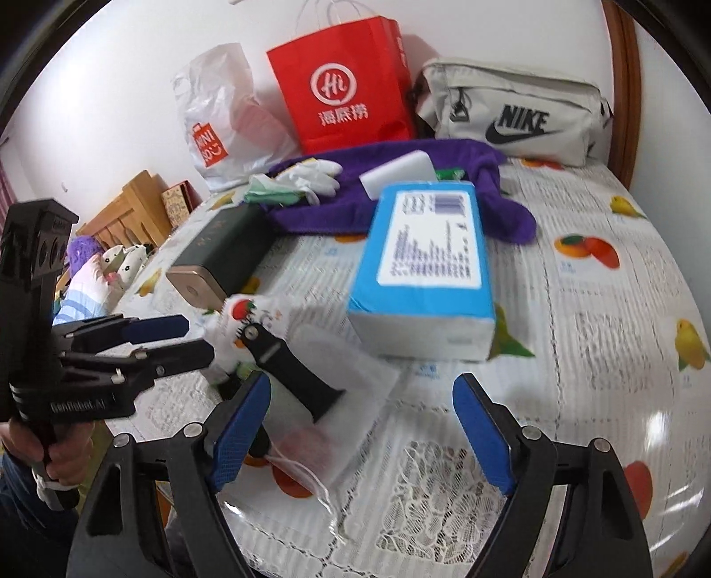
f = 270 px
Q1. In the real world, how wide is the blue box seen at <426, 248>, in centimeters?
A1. 8.6 cm.

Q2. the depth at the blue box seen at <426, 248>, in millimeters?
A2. 179 mm.

